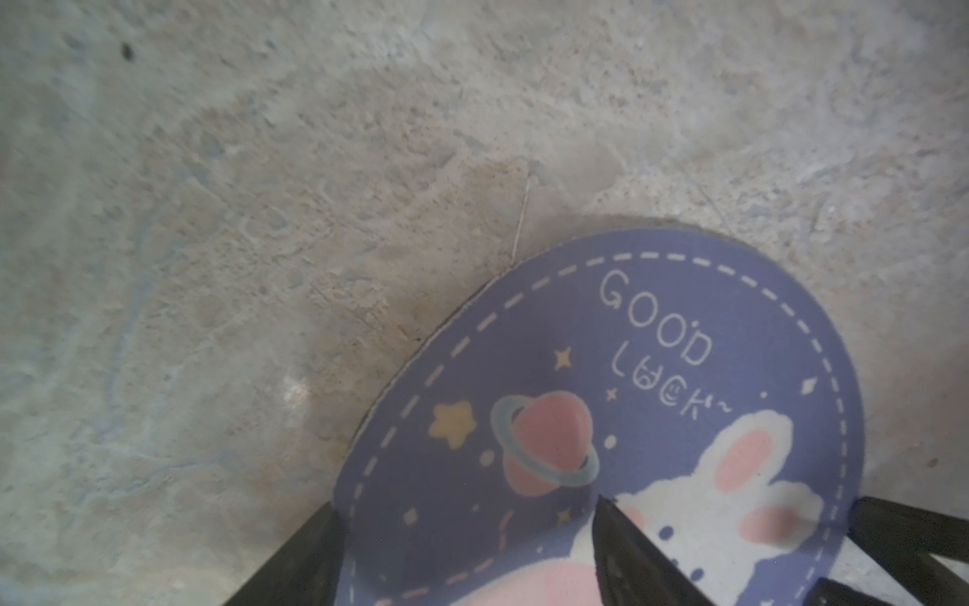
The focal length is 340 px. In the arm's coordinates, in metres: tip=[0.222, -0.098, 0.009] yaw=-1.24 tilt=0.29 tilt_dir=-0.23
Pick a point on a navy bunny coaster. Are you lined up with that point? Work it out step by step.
Navy bunny coaster: at (644, 373)
Spot straight below the gripper: (475, 503)
Offset right in the picture ~ 0.044 m
Offset up in the picture ~ 0.036 m
Picture right, in the arm's axes = (cos(yaw), sin(yaw)) = (cos(-1.24), sin(-1.24)) = (0.325, -0.946)
Picture up, in the arm's axes = (-sin(yaw), cos(yaw)) = (0.946, 0.325)
Move = offset right * picture right + offset up * picture up = 0.044 * (0.325, -0.946) + 0.036 * (0.946, 0.325) = (0.048, -0.030) m
Goal = tip + move = (0.222, -0.098) + (0.048, -0.030) = (0.270, -0.128) m
Distance to move = sqrt(0.048**2 + (-0.030)**2) = 0.057 m
Lined up (within 0.02 m)? 0.057 >= 0.02, so no
